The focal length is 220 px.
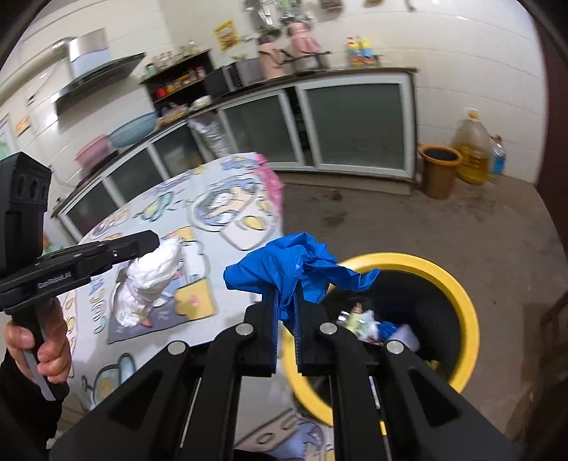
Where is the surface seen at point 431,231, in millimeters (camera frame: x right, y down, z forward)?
(737, 3, 915)

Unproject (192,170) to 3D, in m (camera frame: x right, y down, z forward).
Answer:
(-0.349, -0.231, 0.762)

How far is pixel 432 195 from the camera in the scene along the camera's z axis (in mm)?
1065

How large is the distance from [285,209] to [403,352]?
132.9cm

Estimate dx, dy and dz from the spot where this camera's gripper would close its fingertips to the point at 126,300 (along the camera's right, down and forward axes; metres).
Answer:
(-0.131, 0.020, 0.009)

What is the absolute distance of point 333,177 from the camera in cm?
137.3

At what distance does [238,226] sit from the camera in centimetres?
41.6

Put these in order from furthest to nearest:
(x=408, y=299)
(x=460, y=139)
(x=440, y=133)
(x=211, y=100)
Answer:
(x=211, y=100) > (x=440, y=133) > (x=460, y=139) > (x=408, y=299)

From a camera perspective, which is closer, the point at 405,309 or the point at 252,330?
the point at 252,330

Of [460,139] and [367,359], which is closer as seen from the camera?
[367,359]

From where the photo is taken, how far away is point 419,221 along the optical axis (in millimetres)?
987

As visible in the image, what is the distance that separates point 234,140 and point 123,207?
3.605 ft

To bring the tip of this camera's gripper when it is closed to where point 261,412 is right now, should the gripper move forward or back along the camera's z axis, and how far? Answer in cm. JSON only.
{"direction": "forward", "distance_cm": 4.0}

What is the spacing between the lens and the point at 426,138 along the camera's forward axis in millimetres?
1280

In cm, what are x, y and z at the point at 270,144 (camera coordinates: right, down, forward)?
(-9.7, -61.8, 147.7)

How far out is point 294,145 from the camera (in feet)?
4.46

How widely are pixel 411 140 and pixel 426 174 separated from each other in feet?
0.81

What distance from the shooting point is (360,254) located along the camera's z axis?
3.119ft

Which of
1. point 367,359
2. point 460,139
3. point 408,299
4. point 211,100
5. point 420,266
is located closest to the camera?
point 367,359

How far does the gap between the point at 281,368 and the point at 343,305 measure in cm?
17.5

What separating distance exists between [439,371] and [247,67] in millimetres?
1964

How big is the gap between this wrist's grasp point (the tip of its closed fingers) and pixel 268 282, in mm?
21

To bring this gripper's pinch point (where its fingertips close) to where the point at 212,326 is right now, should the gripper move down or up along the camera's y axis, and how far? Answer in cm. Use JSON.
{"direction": "down", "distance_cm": 8.7}

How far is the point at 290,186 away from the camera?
1580mm

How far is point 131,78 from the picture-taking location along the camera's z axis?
145.0 cm

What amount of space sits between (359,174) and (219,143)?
47.55 inches
